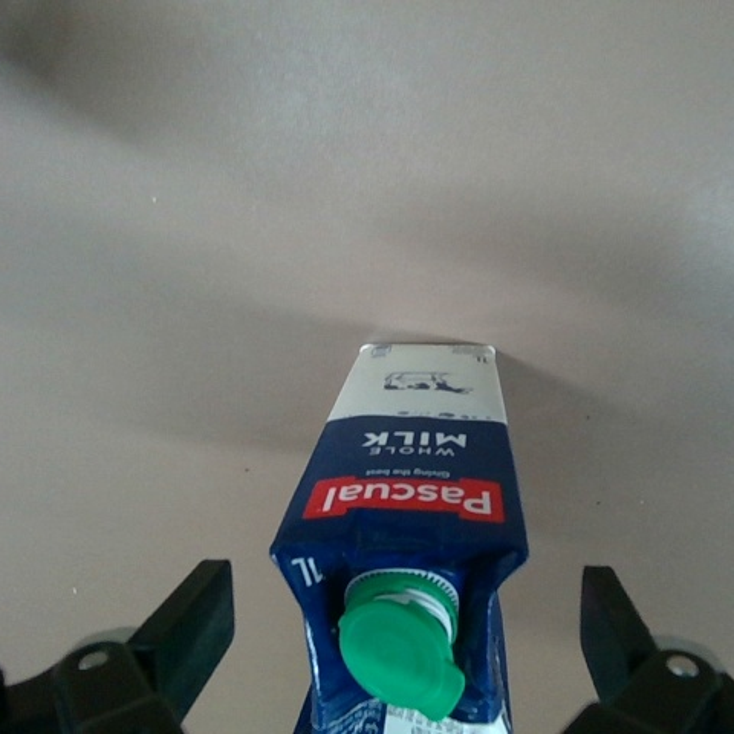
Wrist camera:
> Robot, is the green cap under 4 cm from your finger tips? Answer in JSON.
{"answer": true}
